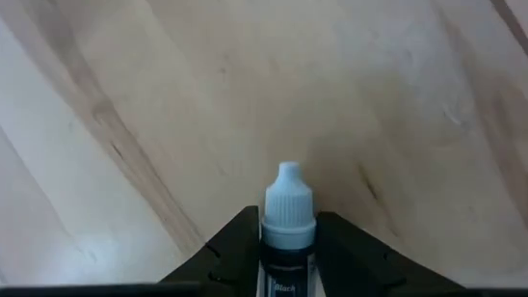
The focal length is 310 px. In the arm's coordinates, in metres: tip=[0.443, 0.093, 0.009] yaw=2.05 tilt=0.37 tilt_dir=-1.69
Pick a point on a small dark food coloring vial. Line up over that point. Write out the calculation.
Small dark food coloring vial: pixel (288, 232)
Going straight down, the gripper lands at: (291, 222)
Gap right in the picture: about 0.004 m
Gap up in the picture: about 0.003 m
Picture right, in the arm's axes = (cos(yaw), sin(yaw)) = (cos(2.05), sin(2.05)) = (-0.461, 0.887)
Picture up, in the arm's axes = (-sin(yaw), cos(yaw)) = (-0.887, -0.461)
Move = gap right * picture right + gap up * picture up = 0.004 * (-0.461, 0.887) + 0.003 * (-0.887, -0.461) = (-0.005, 0.002) m
Target = tip + move = (0.443, 0.093) + (-0.005, 0.002) = (0.438, 0.095) m
Distance to move = sqrt((-0.005)^2 + 0.002^2) = 0.005 m
Lined up before moving (within 0.02 m)? 0.005 < 0.02, so yes
